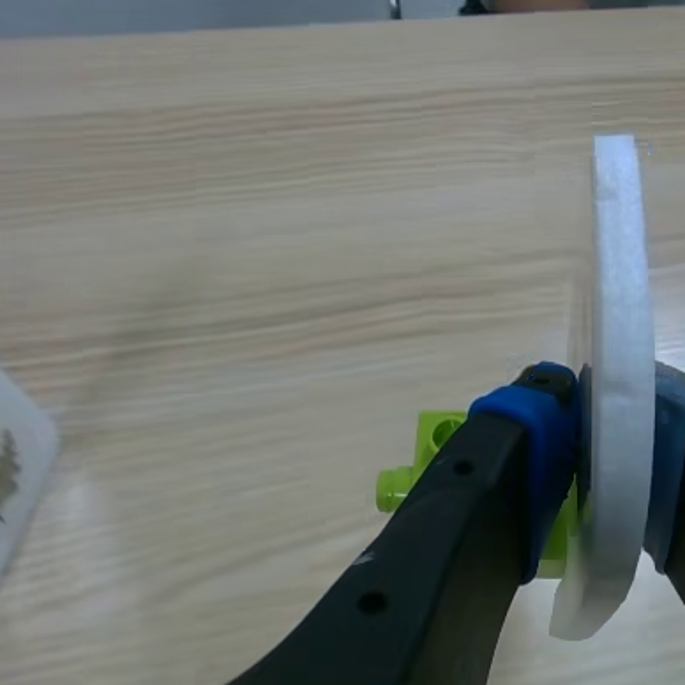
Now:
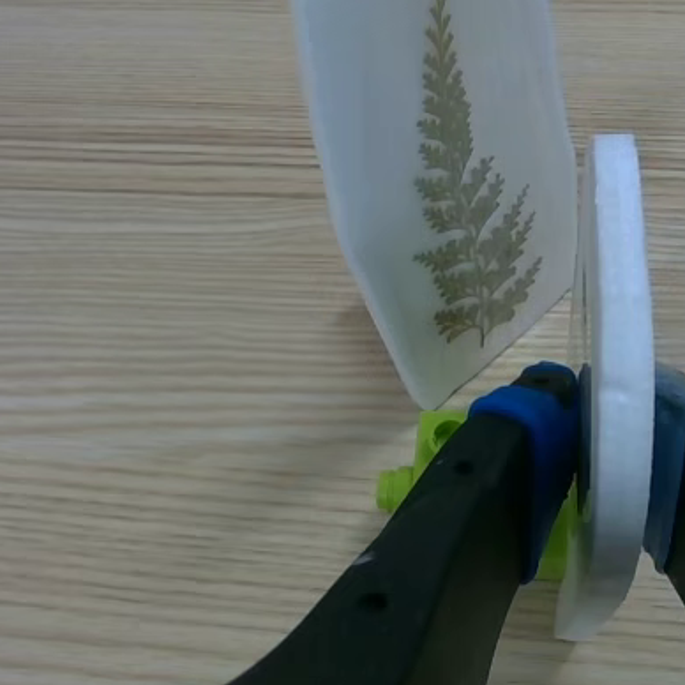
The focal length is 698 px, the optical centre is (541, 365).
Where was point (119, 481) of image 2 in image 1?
out of view
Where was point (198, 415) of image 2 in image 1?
out of view
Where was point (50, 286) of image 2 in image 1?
out of view
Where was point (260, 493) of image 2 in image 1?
out of view
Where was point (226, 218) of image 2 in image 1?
out of view
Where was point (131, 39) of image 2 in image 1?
out of view
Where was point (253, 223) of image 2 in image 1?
out of view
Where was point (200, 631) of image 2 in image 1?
out of view
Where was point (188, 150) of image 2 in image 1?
out of view
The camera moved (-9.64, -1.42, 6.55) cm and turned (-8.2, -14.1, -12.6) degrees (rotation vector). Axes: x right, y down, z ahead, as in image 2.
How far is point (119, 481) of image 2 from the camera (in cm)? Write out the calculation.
Match in image 1: out of view, so can't triangulate
Depth ≈ 17.1 cm
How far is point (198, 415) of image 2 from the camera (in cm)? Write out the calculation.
Match in image 1: out of view, so can't triangulate
Depth ≈ 17.7 cm
